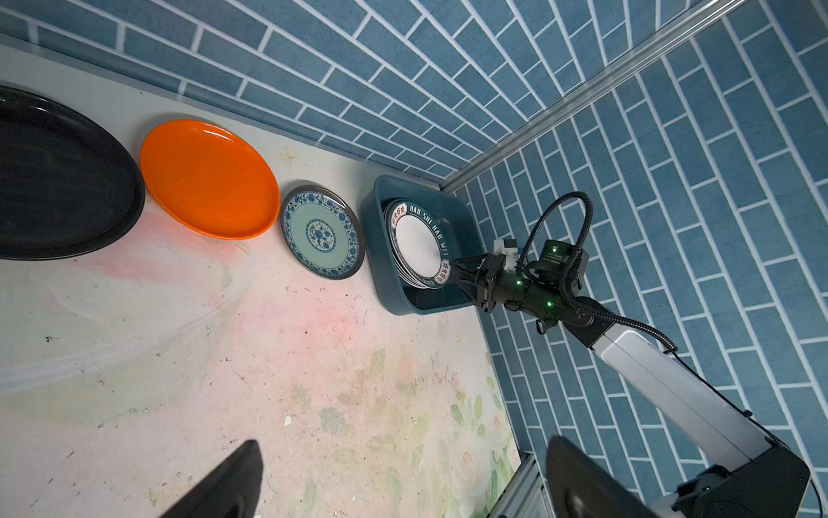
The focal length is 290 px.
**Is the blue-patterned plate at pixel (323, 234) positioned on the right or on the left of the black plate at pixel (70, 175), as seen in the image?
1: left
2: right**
2

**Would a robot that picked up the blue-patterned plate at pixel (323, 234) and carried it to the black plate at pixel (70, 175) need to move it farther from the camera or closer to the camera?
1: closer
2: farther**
1

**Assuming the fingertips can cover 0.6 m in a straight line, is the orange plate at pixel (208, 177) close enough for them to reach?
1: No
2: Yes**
2

